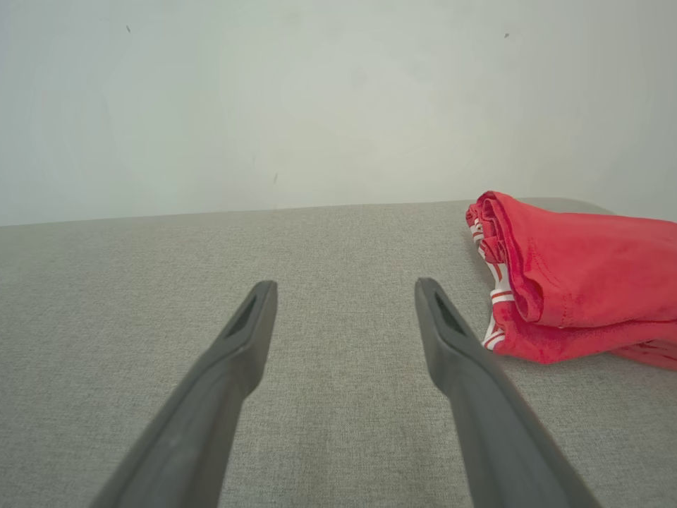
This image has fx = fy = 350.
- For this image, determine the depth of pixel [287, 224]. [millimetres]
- 413 mm, roughly.
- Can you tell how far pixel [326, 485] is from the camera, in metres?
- Approximately 0.161 m.
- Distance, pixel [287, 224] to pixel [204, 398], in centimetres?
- That's roughly 35.2 cm.
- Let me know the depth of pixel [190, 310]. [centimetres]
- 27.3 cm or so.
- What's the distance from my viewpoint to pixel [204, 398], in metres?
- It's about 0.068 m away.
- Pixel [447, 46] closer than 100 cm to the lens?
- Yes.
